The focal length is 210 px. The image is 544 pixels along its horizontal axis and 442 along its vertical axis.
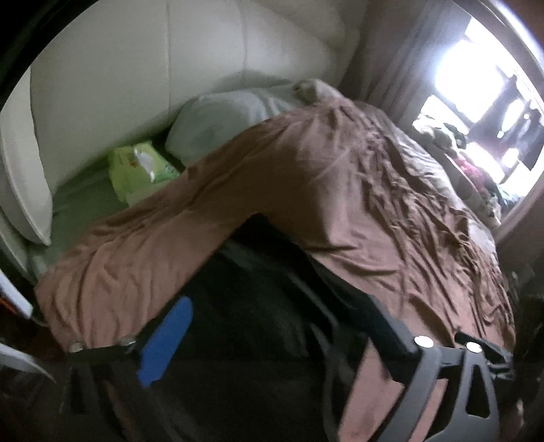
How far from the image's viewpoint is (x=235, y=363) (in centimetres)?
18.2

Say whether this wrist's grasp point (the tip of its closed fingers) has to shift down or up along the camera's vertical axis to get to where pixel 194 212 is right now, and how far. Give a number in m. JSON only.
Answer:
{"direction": "up", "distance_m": 0.066}

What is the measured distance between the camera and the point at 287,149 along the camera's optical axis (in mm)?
309

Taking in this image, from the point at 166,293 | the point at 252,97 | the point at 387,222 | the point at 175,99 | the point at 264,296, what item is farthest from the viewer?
the point at 387,222

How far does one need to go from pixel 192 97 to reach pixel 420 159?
1015 mm

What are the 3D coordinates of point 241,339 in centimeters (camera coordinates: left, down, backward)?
(3.3, 11.1, -20.0)

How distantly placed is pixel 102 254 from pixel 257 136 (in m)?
0.281

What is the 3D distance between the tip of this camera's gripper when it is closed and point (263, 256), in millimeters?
141

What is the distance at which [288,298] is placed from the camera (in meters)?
0.248

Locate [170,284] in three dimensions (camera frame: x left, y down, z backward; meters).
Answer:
(0.115, 0.056, -0.209)

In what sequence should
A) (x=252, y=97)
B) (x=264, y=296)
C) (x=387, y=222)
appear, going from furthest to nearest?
(x=387, y=222) > (x=252, y=97) > (x=264, y=296)

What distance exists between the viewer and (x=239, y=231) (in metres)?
0.283

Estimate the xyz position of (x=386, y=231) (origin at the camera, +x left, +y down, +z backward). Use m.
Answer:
(-0.270, -0.008, -0.445)

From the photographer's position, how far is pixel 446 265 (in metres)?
0.482

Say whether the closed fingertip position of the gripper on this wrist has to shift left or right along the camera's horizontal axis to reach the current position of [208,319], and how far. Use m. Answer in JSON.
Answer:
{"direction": "left", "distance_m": 0.067}

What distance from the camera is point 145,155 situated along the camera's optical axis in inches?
9.44

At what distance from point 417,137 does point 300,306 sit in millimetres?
1488

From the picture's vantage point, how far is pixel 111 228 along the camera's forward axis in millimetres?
213

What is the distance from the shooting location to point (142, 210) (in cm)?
23.4

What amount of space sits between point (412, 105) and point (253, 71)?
4.056 feet

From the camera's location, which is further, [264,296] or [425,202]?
[425,202]

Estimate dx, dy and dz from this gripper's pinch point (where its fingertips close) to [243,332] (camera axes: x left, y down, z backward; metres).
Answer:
(0.031, 0.071, -0.075)

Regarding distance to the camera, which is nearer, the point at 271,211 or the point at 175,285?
the point at 175,285

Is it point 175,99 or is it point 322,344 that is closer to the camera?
point 322,344

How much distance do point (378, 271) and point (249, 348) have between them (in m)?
0.271

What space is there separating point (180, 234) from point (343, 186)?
0.955 ft

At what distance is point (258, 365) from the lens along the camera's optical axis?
188 mm
